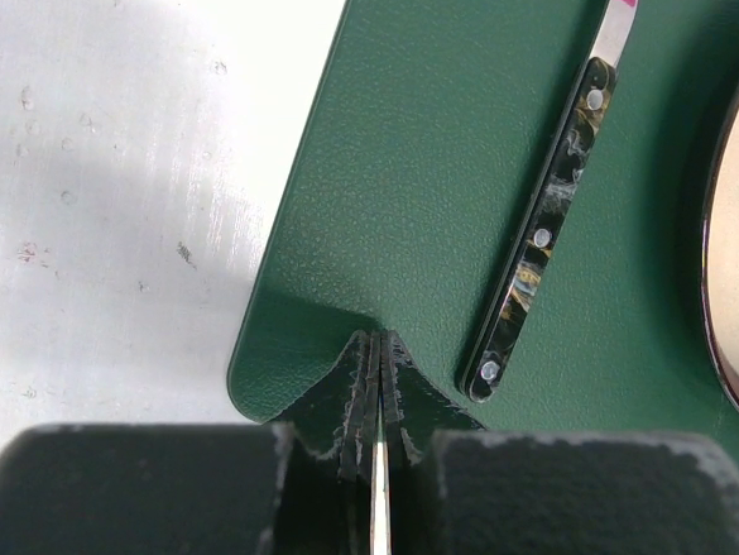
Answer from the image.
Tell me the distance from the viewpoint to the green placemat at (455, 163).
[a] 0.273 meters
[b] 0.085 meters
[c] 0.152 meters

[c]

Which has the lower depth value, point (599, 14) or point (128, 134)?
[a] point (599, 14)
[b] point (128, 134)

[b]

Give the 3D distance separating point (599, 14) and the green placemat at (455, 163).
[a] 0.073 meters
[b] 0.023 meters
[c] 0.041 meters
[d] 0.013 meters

[a]

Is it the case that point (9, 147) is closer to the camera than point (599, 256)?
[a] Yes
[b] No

[a]

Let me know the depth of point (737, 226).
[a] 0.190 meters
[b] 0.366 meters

[a]

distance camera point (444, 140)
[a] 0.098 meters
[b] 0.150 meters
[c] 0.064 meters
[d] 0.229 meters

[b]

